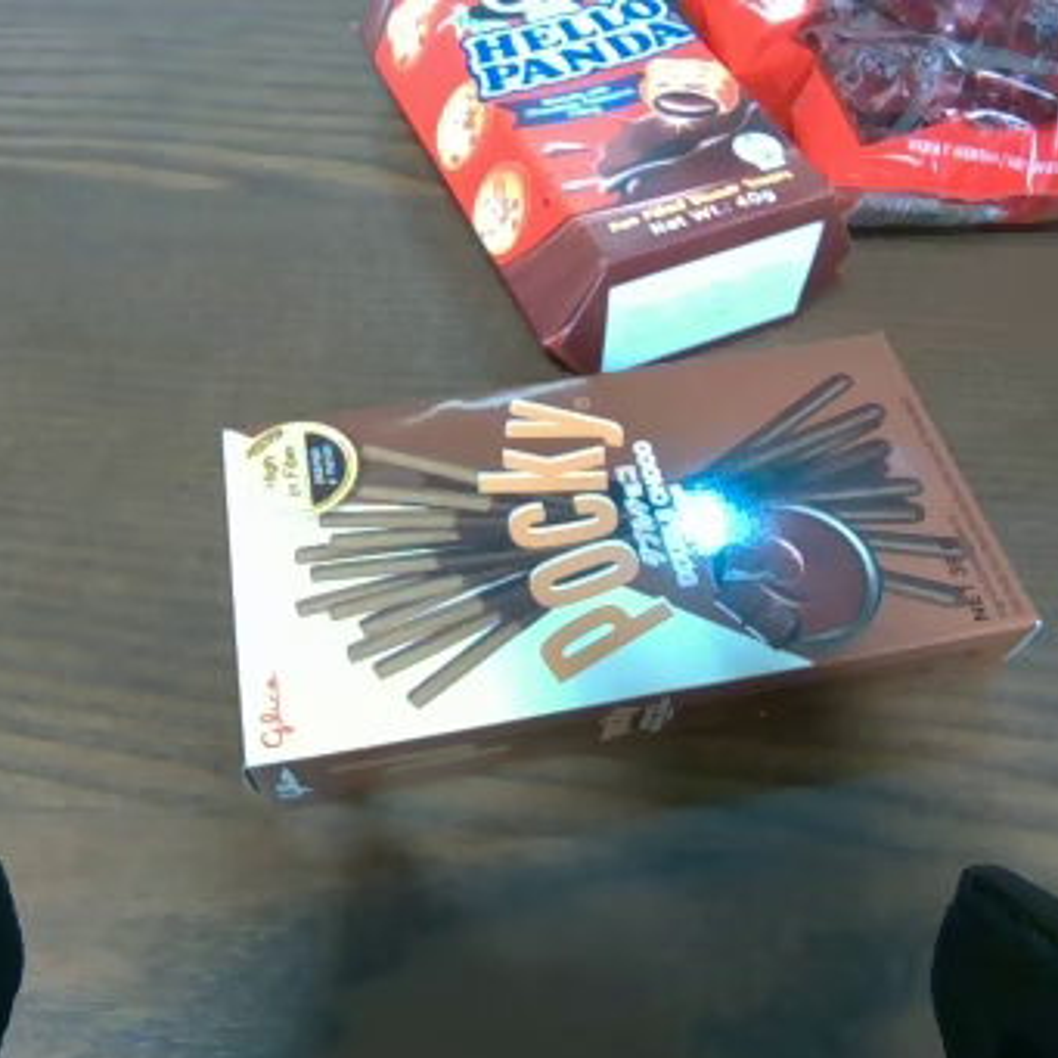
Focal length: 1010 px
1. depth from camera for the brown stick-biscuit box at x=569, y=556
It's about 19.4 cm away.
